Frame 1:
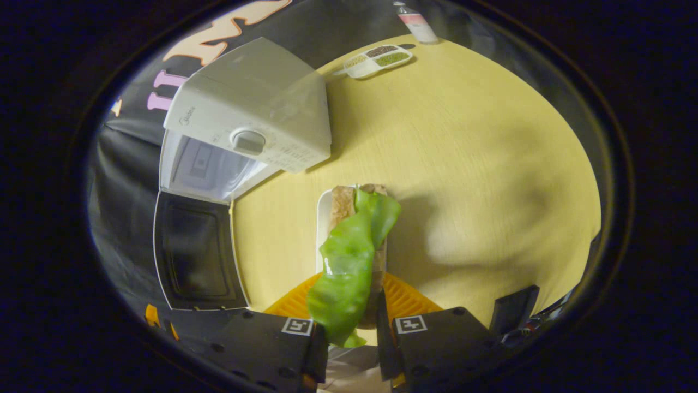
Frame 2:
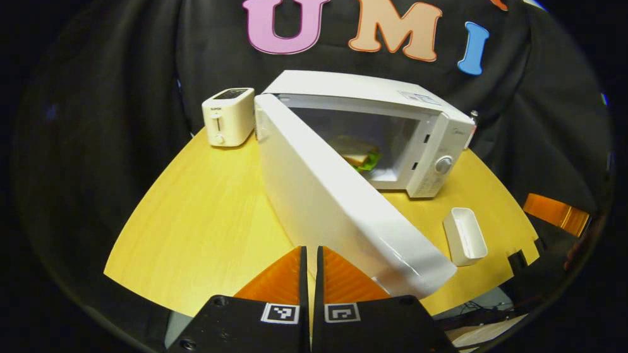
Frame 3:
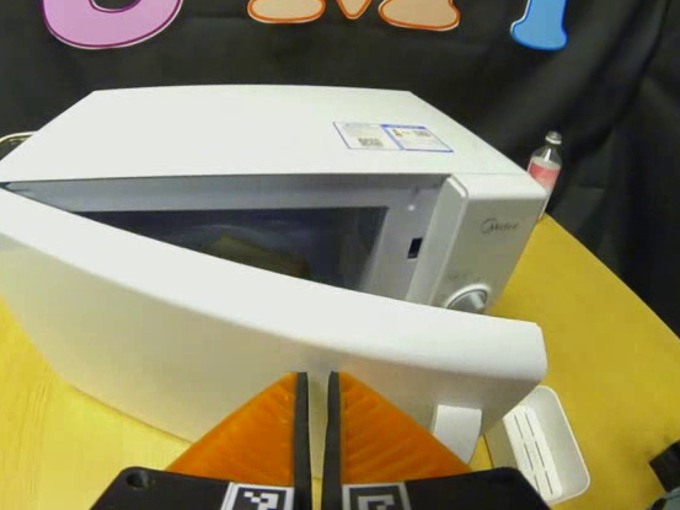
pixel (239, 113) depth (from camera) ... 11.6 inches.
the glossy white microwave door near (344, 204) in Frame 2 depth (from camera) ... 5.8 inches.
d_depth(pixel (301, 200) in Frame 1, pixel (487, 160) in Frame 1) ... 5.7 inches.
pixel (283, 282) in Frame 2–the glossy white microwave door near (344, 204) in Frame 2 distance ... 3.0 inches.
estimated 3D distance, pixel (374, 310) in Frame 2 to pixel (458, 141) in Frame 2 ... 15.3 inches.
